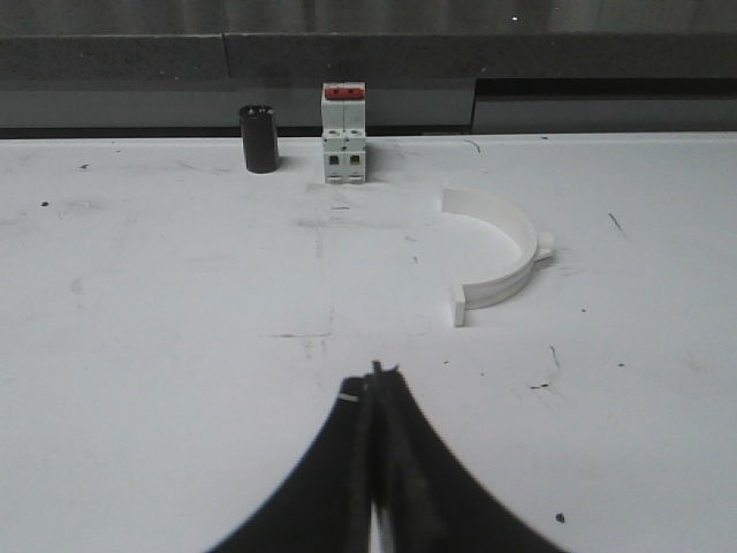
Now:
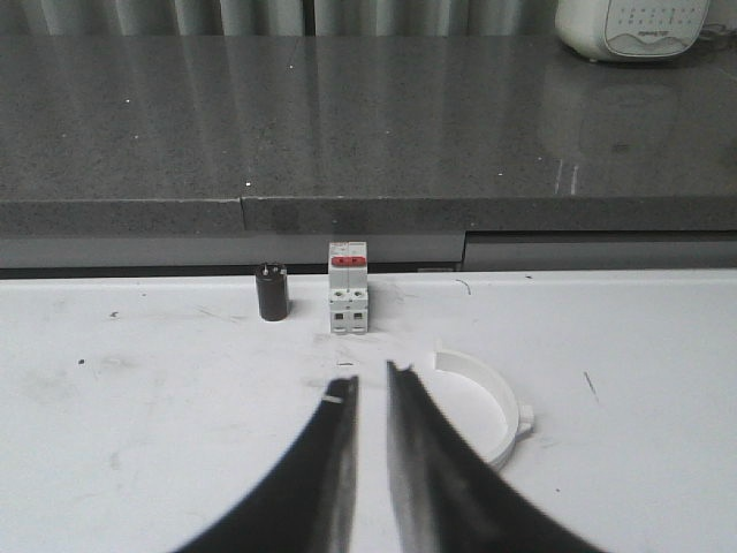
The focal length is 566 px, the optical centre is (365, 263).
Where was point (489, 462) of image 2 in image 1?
[505, 278]
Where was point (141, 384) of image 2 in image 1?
[110, 223]
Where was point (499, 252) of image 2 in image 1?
[511, 112]
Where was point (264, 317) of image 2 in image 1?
[251, 169]
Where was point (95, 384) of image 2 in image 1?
[58, 222]
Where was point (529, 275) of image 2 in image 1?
[544, 137]
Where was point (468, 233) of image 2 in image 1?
[478, 84]
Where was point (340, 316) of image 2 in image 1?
[335, 159]
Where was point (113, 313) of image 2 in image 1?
[83, 166]
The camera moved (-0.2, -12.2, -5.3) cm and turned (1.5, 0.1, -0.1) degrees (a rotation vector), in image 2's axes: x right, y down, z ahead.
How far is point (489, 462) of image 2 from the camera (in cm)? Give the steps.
In image 1: (505, 278)
Lens distortion: small
With the camera's turn undone = (505, 278) rotated by (-1.5, -0.1, 0.1) degrees = (504, 293)
Shift in y = 293 - 462 = -169 px
Pixels from centre = 293 - 263 = 30 px
Depth = (focal length * move down - pixels from centre * move ahead) / shift = (566 * (-12.2) - 30 * (-5.3)) / (-169) = (-6905.2 - (-159)) / (-169) = -6746.2 / (-169) = 39.9 cm
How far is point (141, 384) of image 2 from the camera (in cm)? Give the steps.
In image 1: (110, 223)
Lens distortion: small
With the camera's turn undone = (110, 223) rotated by (-1.5, -0.1, 0.1) degrees = (109, 237)
Shift in y = 237 - 384 = -147 px
Pixels from centre = 237 - 263 = -26 px
Depth = (focal length * move down - pixels from centre * move ahead) / shift = (566 * (-12.2) - (-26) * (-5.3)) / (-147) = (-6905.2 - 137.8) / (-147) = -7043 / (-147) = 47.9 cm
